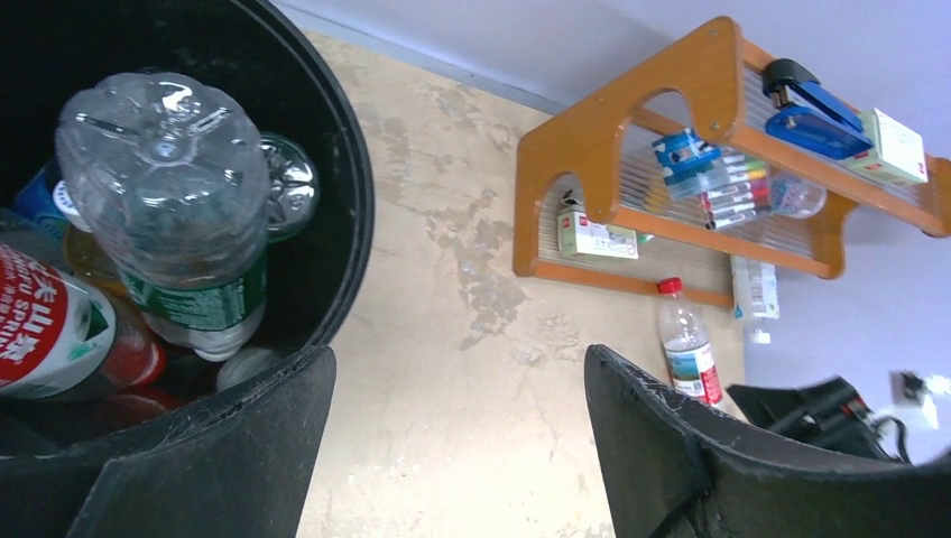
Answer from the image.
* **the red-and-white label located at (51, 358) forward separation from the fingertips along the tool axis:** 1.4 in.
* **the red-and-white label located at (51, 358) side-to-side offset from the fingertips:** Left 7.4 in.
